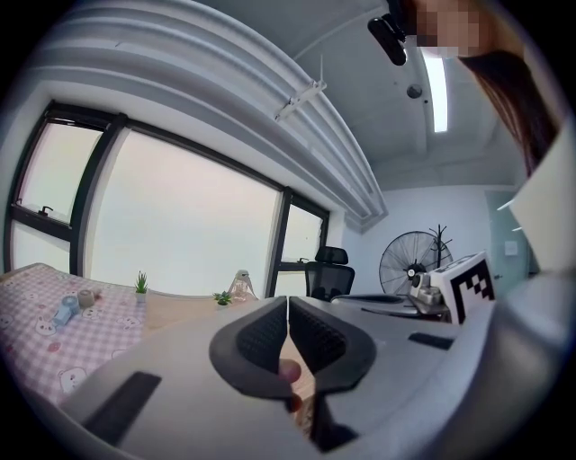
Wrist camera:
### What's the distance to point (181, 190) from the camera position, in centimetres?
about 87.7 centimetres

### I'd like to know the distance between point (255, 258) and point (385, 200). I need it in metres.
about 2.679 metres

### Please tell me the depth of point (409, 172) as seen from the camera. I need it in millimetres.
about 2096 millimetres

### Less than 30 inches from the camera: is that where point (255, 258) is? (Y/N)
N

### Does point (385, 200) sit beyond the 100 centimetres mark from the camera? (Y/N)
Y

